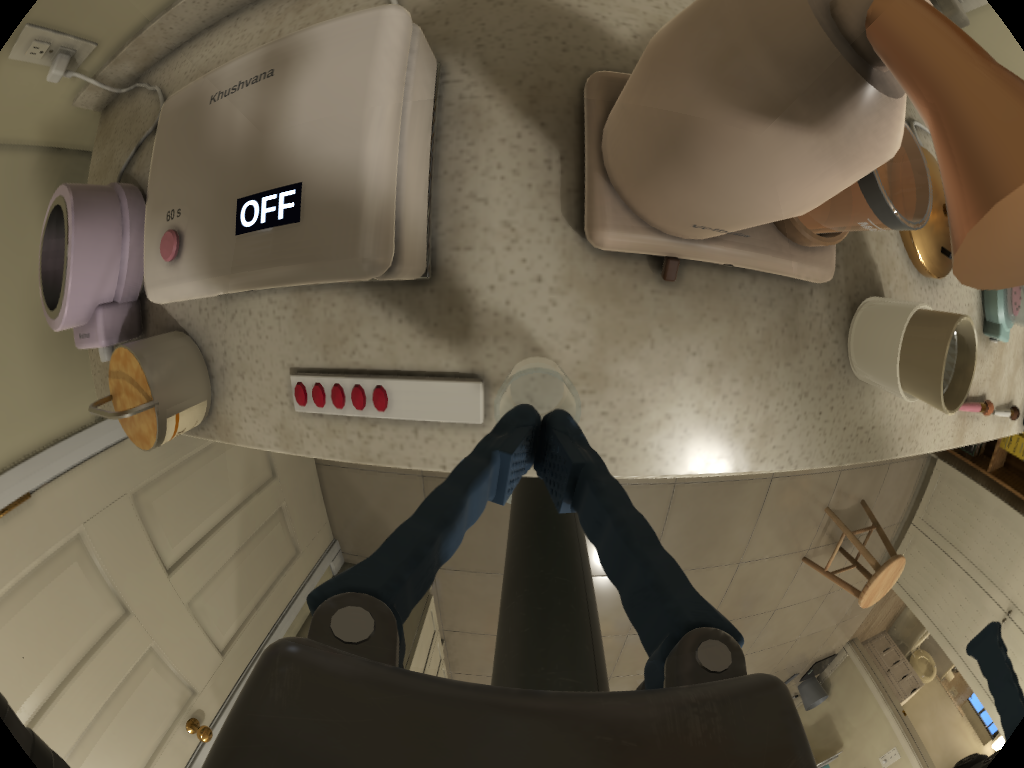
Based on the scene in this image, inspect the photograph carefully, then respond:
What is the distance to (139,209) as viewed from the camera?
0.20 m

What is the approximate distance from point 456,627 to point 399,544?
1.81 metres

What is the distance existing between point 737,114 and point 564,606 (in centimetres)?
50.9

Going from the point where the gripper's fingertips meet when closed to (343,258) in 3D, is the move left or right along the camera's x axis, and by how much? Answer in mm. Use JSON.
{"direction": "left", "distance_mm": 87}

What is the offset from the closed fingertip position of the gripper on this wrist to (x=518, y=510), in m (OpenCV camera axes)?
(0.000, 0.219, 0.505)

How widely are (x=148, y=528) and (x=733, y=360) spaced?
1.06 m

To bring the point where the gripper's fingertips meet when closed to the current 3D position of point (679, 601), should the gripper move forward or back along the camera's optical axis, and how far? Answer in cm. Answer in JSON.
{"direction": "back", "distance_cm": 10.0}

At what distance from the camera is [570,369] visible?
238 millimetres

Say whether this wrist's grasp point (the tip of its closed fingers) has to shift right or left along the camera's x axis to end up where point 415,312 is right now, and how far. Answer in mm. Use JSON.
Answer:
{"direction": "left", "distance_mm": 76}

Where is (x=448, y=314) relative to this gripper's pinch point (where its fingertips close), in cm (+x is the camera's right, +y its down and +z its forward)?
(-5.3, -7.0, 5.8)

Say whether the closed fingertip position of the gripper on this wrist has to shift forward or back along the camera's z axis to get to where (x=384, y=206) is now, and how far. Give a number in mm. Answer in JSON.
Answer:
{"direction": "back", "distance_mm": 30}

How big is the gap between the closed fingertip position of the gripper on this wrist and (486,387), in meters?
0.08

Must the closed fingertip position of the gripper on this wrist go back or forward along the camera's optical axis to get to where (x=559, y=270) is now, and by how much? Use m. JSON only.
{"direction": "forward", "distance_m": 0.047}

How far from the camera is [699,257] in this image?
7.58 inches

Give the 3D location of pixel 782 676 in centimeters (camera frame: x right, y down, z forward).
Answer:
(211.8, 229.1, 165.8)

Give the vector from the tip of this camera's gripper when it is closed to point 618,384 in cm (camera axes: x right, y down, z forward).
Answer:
(5.9, -2.4, 6.5)

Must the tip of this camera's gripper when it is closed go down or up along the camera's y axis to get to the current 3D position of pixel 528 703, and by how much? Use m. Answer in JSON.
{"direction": "down", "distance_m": 0.024}

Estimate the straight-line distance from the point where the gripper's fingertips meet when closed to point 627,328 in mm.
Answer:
103

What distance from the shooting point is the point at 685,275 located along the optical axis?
0.22 m

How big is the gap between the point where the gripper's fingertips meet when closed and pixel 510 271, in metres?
0.11
